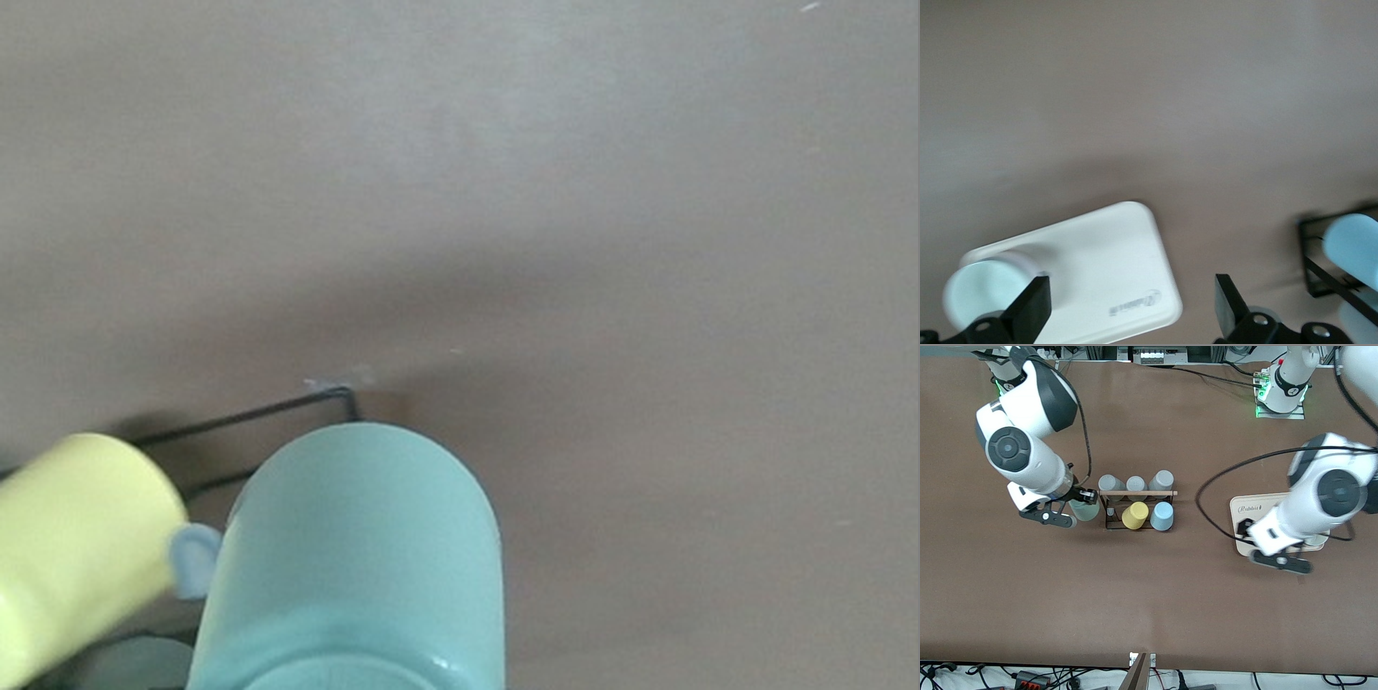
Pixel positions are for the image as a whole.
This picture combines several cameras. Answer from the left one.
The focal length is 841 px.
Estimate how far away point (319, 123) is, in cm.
37.4
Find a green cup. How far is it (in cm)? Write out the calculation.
Position in the image: (345, 688)
Endpoints: (197, 642), (504, 672)
Span in the image = sqrt((504 - 197)^2 + (672 - 642)^2) = 308 px
True span: about 5.4 cm
Depth = focal length * true span / span in the image = 841 * 5.4 / 308 = 14.7 cm
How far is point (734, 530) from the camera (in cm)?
42.3
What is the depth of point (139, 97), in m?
0.373
